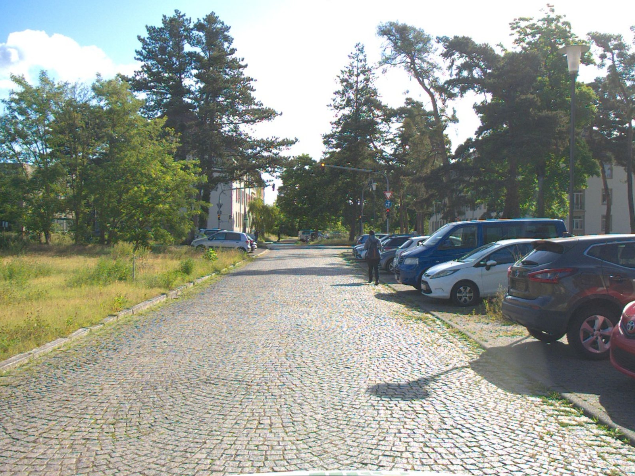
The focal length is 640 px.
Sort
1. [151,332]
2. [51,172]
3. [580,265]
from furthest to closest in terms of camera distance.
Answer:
1. [51,172]
2. [151,332]
3. [580,265]

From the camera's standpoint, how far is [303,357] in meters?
7.74

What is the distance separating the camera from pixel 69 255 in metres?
32.8

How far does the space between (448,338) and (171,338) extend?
14.0ft

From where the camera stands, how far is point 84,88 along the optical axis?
3914 cm

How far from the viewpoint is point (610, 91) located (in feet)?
208

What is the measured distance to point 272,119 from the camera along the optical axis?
6240 cm

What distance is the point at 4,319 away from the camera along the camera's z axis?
10028 millimetres

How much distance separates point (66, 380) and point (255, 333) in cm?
328

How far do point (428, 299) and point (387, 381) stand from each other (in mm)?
9652

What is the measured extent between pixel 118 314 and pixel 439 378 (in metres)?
6.94

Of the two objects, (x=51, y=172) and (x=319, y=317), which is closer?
(x=319, y=317)

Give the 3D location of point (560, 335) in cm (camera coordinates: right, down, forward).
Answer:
(373, 143, 978)

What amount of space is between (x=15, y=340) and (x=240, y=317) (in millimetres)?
4132

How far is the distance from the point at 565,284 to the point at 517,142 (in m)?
33.5

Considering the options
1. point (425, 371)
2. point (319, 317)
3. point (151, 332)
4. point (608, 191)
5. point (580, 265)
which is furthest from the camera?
point (608, 191)

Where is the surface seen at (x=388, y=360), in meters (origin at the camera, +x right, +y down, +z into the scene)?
(0.86, 1.41, 7.77)

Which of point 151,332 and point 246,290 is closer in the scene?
point 151,332

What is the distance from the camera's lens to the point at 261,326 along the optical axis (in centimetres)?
1046

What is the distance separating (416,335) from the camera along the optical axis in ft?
32.9

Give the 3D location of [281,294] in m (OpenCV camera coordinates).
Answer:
(-0.89, 1.34, 16.05)

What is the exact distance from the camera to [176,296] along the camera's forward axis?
16626 mm

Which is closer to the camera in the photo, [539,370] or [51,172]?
[539,370]
